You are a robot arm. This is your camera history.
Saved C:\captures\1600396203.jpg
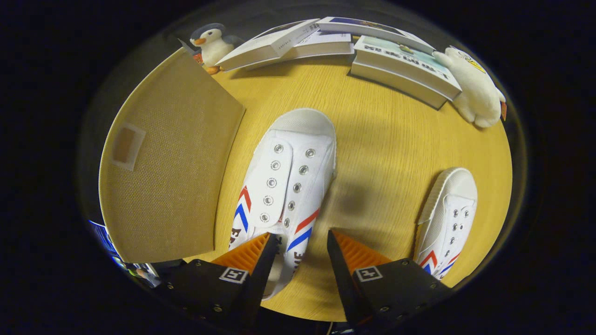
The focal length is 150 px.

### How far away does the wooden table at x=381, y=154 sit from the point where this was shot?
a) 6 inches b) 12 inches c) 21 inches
a

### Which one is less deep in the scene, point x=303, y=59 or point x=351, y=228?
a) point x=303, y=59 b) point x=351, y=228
b

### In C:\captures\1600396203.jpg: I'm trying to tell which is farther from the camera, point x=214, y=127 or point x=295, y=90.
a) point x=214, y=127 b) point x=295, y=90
b

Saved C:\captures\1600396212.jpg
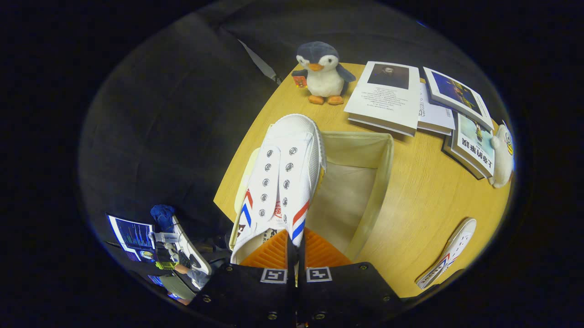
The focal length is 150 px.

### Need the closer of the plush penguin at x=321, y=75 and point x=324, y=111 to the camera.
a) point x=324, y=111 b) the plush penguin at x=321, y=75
b

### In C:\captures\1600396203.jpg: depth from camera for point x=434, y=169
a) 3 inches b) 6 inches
b

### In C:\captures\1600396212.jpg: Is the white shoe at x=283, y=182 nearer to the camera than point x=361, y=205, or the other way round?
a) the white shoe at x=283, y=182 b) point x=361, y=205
a

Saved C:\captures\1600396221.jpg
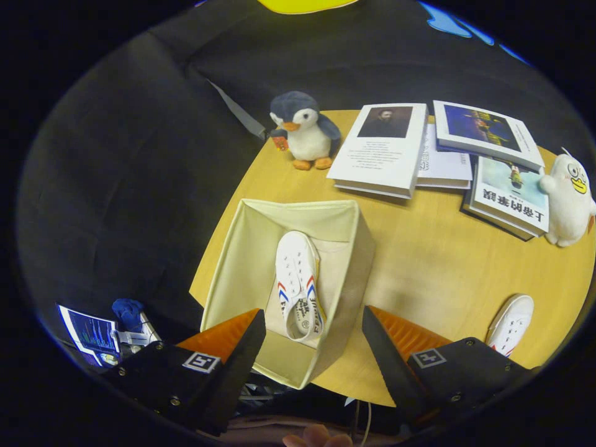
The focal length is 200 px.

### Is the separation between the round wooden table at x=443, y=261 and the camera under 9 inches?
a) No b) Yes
a

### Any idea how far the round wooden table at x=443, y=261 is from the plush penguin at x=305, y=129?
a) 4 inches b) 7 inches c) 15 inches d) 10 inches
c

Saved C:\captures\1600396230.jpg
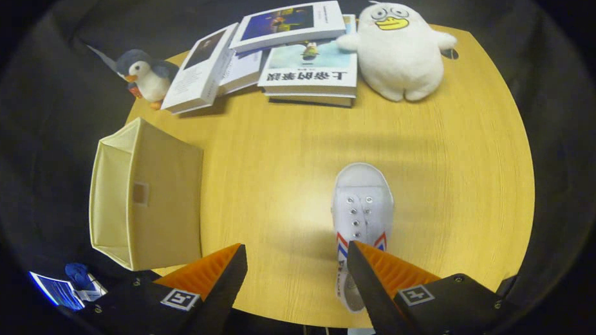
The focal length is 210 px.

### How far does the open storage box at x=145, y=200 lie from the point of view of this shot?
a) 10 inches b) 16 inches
a

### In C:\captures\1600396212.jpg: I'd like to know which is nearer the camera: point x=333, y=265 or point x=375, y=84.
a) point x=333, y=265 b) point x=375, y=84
a

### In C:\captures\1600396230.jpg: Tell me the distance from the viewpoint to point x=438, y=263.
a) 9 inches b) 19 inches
a

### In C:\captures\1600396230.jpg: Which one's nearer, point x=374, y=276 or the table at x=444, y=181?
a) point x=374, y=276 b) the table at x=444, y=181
a

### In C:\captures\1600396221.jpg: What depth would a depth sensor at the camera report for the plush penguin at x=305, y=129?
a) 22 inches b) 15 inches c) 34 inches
b

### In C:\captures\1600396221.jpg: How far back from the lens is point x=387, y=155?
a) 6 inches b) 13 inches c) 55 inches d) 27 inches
b

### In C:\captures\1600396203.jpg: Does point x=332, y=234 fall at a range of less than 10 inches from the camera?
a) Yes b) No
a

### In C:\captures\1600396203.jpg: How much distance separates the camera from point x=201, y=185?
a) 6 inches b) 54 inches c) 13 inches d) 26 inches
a

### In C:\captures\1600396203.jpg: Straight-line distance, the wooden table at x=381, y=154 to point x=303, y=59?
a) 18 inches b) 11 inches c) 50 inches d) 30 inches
b

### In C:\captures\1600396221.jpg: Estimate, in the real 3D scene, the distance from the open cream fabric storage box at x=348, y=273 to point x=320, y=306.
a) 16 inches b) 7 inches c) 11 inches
b

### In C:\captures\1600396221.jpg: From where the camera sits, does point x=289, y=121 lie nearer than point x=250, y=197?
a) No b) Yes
b

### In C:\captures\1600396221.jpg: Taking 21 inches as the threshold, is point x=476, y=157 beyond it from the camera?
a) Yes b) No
b

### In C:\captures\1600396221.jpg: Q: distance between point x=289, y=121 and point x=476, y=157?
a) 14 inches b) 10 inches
a

